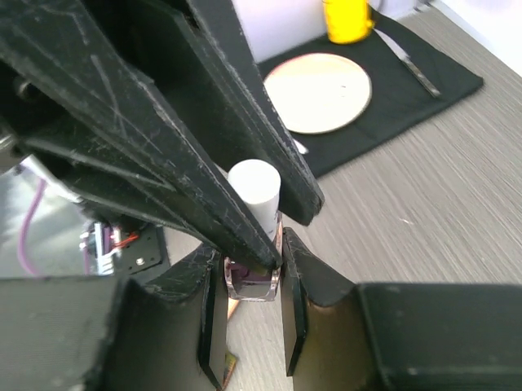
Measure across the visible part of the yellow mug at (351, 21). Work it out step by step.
True size ≈ 10.0 cm
Edge pixels: (326, 21), (373, 21)
Apparent size = 373 - 326 = 47 px
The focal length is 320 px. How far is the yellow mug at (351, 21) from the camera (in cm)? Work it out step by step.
Depth = focal length × true size / apparent size = 320 × 10.0 / 47 = 68.1 cm
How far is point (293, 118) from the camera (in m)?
0.61
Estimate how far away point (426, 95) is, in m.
0.58
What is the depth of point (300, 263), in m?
0.10
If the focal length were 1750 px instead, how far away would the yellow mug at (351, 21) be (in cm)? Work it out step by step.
Depth = focal length × true size / apparent size = 1750 × 10.0 / 47 = 372.3 cm
